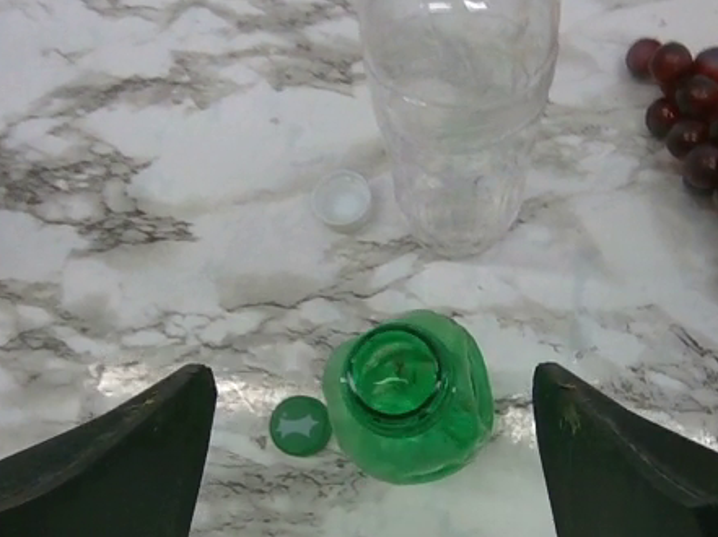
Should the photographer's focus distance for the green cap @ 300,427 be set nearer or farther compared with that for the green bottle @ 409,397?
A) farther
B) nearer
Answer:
A) farther
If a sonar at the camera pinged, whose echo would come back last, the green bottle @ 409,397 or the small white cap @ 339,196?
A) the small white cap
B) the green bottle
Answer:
A) the small white cap
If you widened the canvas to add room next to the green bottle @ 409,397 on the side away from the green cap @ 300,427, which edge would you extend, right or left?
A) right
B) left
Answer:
A) right
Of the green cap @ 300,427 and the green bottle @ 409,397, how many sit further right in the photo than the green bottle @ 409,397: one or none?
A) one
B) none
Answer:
B) none
